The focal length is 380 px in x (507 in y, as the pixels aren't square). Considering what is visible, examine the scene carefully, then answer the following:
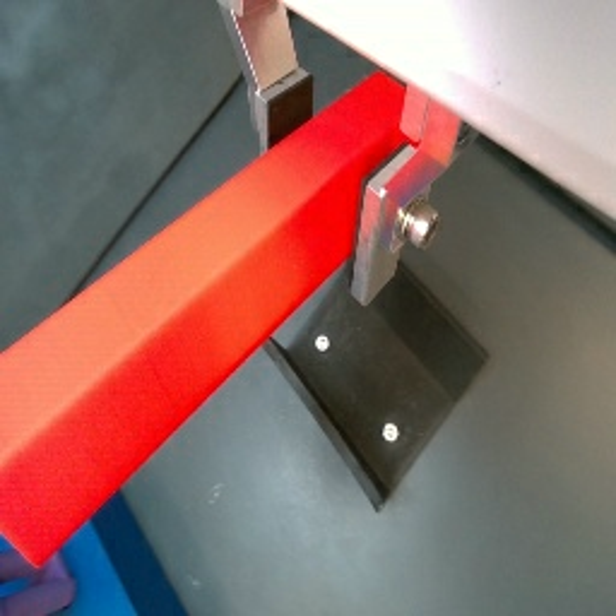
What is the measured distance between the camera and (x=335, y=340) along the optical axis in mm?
312

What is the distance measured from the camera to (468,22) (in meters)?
0.065

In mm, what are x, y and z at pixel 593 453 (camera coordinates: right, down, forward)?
(199, 73, 254)

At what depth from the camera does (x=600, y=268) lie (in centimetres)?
27.8

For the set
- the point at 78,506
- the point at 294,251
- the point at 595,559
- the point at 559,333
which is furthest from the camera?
the point at 559,333

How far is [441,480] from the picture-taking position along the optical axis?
0.275 metres

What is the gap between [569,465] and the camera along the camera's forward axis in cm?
25.6

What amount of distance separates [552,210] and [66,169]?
0.441m

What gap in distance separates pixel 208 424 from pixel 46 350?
0.837 feet

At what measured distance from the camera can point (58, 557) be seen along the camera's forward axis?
0.935 ft

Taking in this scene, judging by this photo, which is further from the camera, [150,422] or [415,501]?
[415,501]

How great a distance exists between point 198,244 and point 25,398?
0.159ft

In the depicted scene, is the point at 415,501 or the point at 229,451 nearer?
the point at 415,501

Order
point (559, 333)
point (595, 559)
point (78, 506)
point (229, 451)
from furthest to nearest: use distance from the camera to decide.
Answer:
point (229, 451), point (559, 333), point (595, 559), point (78, 506)

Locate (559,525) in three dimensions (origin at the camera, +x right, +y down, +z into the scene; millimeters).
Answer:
(174, 109, 251)

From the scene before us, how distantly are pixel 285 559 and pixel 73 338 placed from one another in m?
0.250

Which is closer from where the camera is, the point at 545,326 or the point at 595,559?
the point at 595,559

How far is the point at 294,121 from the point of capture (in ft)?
0.473

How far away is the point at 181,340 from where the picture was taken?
9.7 centimetres

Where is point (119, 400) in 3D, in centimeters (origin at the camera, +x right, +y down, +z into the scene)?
(-4.4, 1.6, 9.0)

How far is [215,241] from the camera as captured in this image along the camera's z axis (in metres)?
0.105

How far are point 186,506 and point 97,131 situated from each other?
0.284 m

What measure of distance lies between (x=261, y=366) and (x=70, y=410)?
0.251 metres
